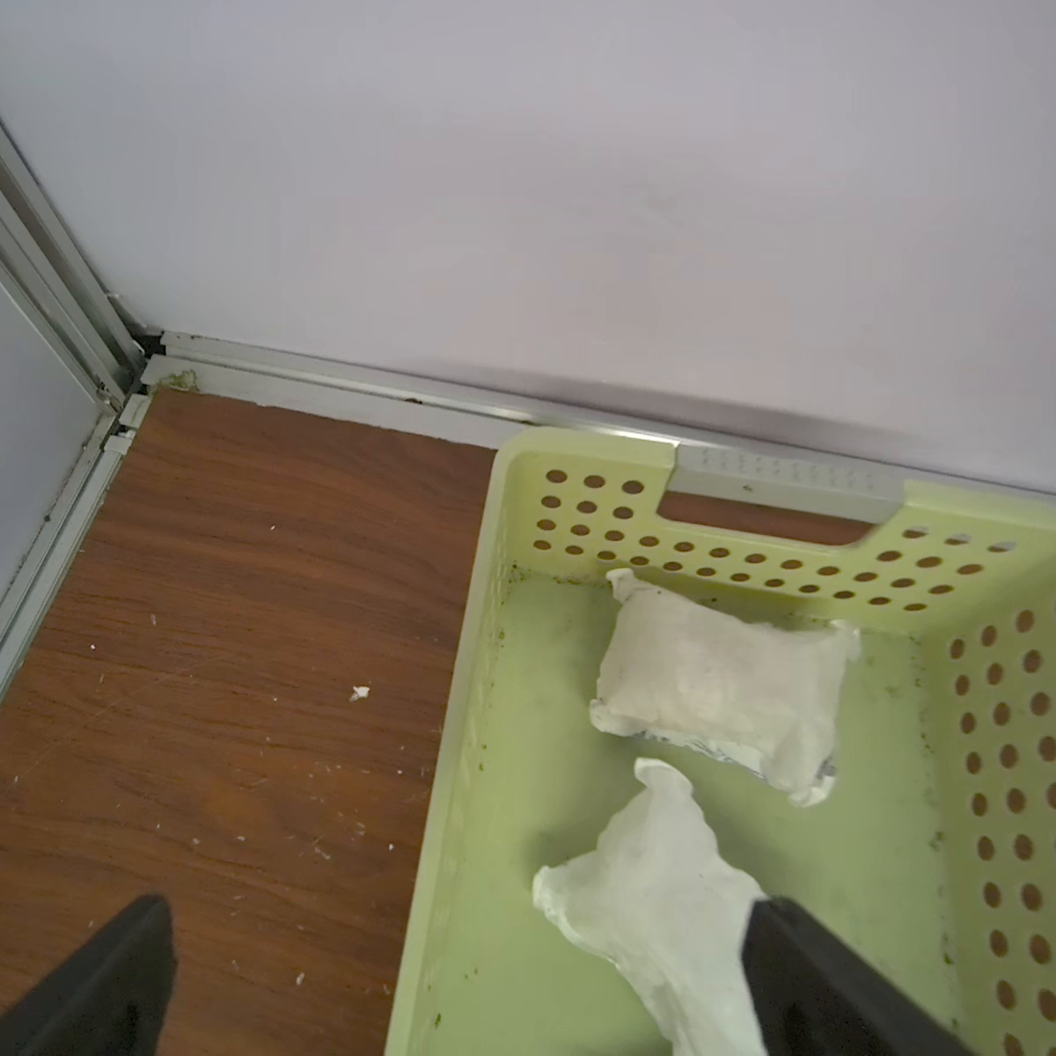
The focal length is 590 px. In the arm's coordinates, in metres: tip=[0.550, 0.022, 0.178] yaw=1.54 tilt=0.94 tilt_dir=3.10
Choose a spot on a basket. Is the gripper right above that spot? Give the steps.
Basket: at (1024, 731)
Going straight down, the gripper lands at: (446, 896)
Offset right in the image ≈ 0.213 m
Offset up in the image ≈ 0.050 m
Image right, in the arm's axes = (cos(yaw), sin(yaw)) = (cos(1.54), sin(1.54)) = (0.031, 1.000)
Image up, in the arm's axes = (-sin(yaw), cos(yaw)) = (-1.000, 0.031)
Move = offset right · image right + offset up · image up = 0.213 · (0.031, 1.000) + 0.050 · (-1.000, 0.031) = (-0.043, 0.215) m
Target = tip + move = (0.550, 0.022) + (-0.043, 0.215) = (0.507, 0.237) m
Length of the move = √((-0.043)² + 0.215²) = 0.219 m
Lined up (within 0.02 m)? 0.219 ≥ 0.02, so no
